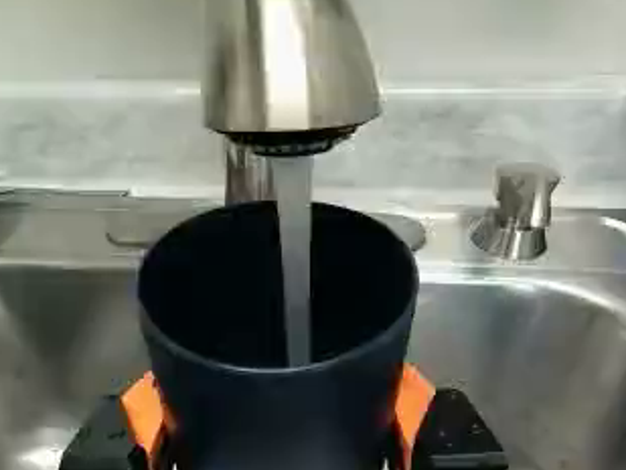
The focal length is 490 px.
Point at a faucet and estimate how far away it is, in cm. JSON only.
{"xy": [511, 229], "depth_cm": 36.6}
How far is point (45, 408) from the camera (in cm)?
45.8
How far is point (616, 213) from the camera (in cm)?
41.5
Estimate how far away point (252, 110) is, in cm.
13.0
